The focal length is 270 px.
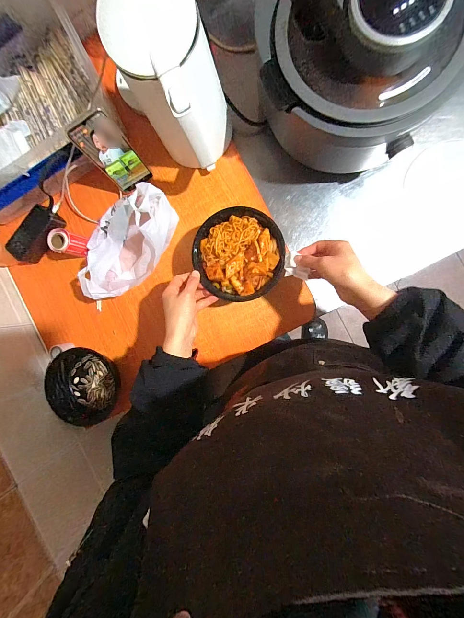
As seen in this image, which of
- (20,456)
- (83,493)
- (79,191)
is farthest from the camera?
(79,191)

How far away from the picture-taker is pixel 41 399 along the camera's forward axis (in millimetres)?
610

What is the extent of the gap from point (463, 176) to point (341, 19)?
1.286 feet

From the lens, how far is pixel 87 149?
49.5 cm

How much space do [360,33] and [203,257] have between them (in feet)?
1.238

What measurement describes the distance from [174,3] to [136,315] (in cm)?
52.4

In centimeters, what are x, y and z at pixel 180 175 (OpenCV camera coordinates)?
(-11.5, -29.8, 60.3)

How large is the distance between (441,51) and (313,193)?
0.261 metres

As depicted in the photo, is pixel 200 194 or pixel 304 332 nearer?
pixel 200 194

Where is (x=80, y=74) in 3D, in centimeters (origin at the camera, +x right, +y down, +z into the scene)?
(-31.1, -48.3, 55.5)

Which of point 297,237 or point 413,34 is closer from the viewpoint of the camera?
point 413,34

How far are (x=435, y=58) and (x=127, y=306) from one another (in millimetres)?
685

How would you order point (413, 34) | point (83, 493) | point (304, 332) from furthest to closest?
point (304, 332) > point (83, 493) > point (413, 34)

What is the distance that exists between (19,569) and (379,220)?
90.5 centimetres

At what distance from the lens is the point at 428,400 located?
208 mm

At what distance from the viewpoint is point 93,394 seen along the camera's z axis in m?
0.655

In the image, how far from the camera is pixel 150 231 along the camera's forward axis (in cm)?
50.1

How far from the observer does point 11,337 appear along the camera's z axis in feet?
2.014

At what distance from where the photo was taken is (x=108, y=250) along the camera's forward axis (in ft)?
1.868

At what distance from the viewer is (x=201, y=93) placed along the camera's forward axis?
40.7cm

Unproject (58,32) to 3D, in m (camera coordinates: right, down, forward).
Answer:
(-0.362, -0.576, 0.562)

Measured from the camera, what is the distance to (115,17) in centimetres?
34.7

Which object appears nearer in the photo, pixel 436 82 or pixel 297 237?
pixel 436 82
